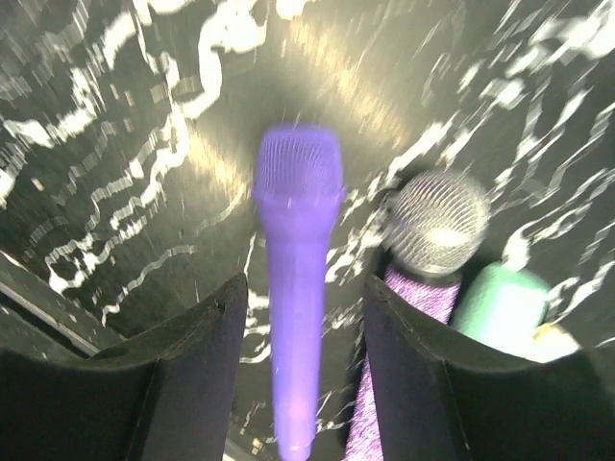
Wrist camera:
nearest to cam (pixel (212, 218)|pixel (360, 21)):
Pixel (360, 21)
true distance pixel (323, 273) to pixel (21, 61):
19.7 cm
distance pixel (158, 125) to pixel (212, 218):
6.2 cm
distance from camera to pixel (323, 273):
21.4 cm
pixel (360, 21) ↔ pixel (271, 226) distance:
11.8 cm
